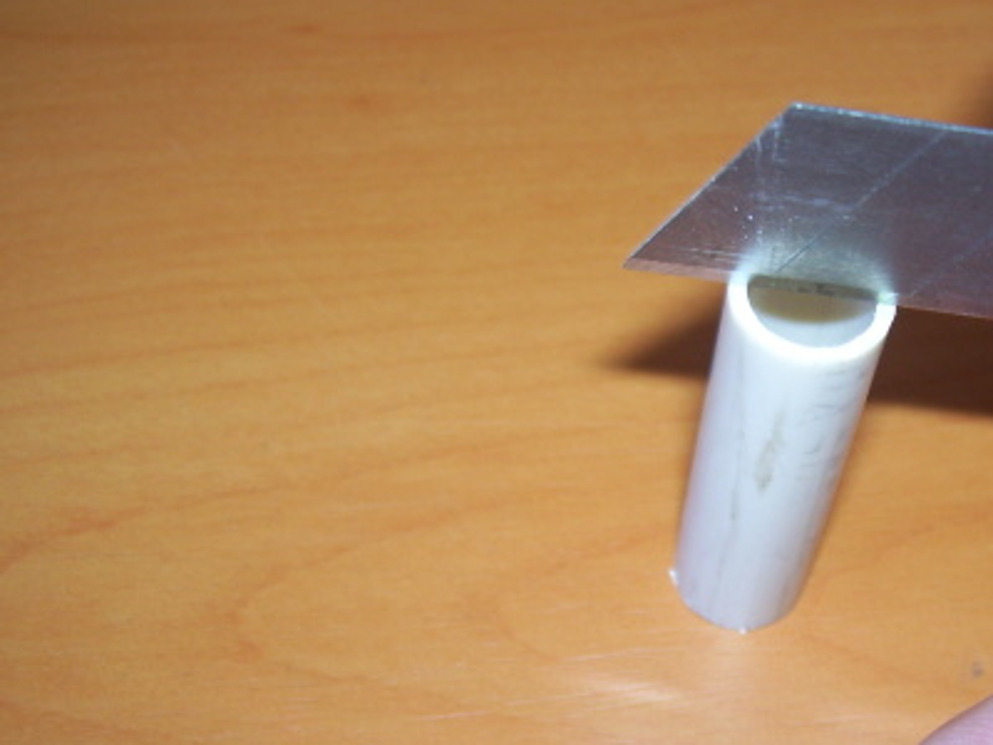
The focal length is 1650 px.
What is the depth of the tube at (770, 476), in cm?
13.8
